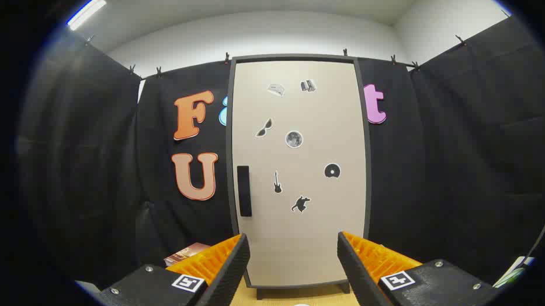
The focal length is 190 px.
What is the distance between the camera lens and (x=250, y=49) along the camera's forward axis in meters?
1.262

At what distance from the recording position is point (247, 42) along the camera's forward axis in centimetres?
127.0

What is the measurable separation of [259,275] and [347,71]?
0.725 metres

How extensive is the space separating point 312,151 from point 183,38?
1.693 metres

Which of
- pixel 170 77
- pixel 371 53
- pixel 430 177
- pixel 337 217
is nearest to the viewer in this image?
pixel 337 217

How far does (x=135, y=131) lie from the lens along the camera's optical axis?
992mm

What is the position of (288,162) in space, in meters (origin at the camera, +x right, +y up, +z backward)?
(0.037, -0.027, -0.457)

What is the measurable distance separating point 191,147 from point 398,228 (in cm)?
134.4

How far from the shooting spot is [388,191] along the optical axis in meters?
0.935

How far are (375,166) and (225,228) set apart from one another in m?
0.932

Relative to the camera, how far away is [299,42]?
4.146 ft

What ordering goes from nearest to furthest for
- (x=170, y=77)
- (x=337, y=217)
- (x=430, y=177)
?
(x=337, y=217)
(x=430, y=177)
(x=170, y=77)

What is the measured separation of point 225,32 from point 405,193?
193.3cm

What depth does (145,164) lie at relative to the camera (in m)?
0.987

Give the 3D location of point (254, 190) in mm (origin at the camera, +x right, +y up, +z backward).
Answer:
(-46, -104, -460)

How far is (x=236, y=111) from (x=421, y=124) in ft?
3.697

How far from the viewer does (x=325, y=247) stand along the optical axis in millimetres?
446

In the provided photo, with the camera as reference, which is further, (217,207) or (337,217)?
(217,207)

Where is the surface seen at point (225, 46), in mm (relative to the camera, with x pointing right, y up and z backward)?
(-398, 958, -1265)

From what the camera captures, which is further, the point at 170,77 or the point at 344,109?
the point at 170,77

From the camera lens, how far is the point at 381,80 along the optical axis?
997mm

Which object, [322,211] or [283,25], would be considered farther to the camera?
[283,25]

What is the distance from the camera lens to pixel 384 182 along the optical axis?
0.945 metres
